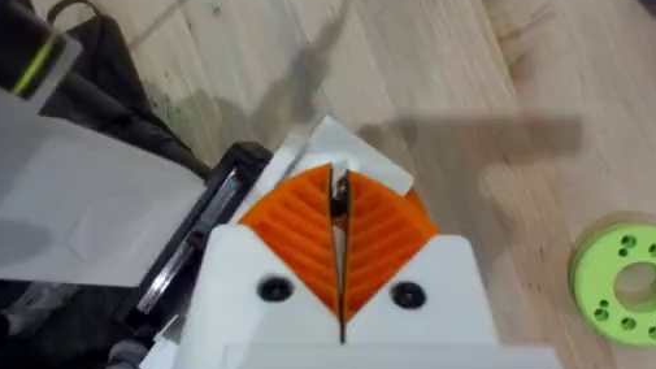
Prompt: How much farther into the scene does the spot at pixel <398, 18> lie than the spot at pixel <25, 125>, in inches?
Response: 8.2

Prompt: What is the distance between the spot at pixel <107, 270> and the spot at pixel <304, 335>, measured point to point, in inches?
Response: 5.2

Prompt: Work out how far the spot at pixel <294, 299> is from the camera's viewpoint. Report lengths in inches.
Response: 4.5

Prompt: Does the spot at pixel <498, 212> sit beyond the 9 in mark from the camera?
Response: Yes

Prompt: Identify whichever of the spot at pixel <305, 56> and the spot at pixel <107, 270> lies farther from the camera.
Response: spot at pixel <305, 56>

